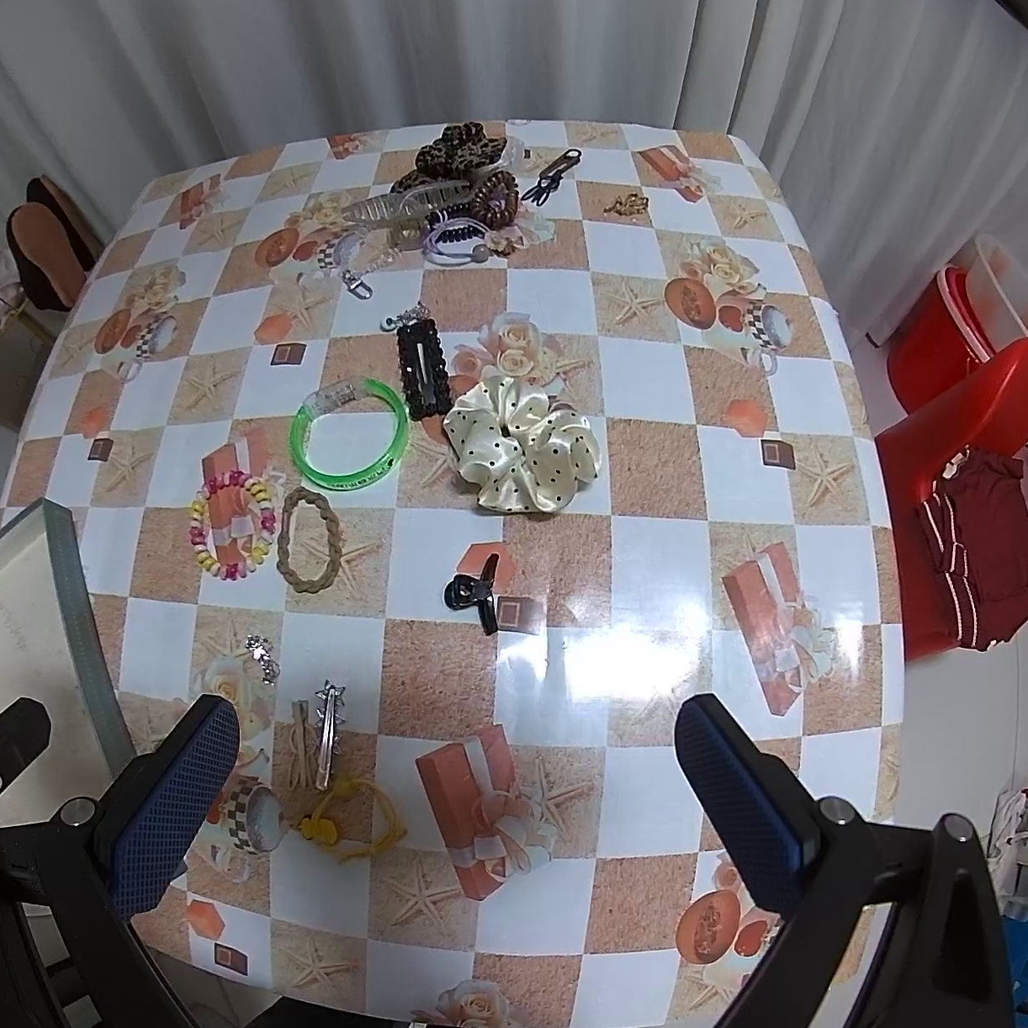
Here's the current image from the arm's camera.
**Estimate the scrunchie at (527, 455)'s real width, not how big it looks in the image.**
Around 7.1 cm

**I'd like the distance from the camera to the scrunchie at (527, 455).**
Around 27.0 cm

